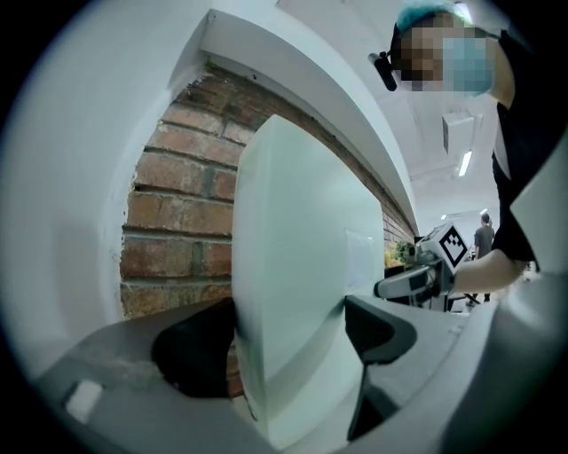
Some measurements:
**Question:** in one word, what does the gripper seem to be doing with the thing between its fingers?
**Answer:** grasping

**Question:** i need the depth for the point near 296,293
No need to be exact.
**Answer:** Approximately 7 cm

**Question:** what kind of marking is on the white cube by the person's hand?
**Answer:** a black and white square fiducial marker

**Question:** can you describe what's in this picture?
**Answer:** a gripper's dark-tipped fingers are around a pale green, box-like object in front of a brick wall, with a person in a face mask and hair cover on the right and someone else in the background.

